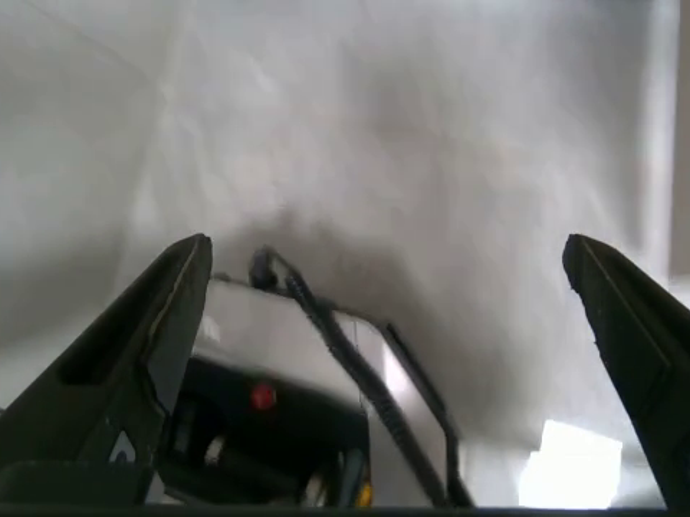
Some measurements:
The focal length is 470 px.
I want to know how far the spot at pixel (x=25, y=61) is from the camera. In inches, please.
about 26.7 inches
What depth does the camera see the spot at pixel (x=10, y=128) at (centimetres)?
about 68.9 centimetres
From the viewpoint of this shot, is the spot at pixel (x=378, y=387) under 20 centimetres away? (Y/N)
N
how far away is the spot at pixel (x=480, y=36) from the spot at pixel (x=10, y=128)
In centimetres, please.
about 73.3 centimetres
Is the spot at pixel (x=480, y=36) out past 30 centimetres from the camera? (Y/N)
Y
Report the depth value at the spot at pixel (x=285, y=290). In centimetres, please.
about 57.8 centimetres
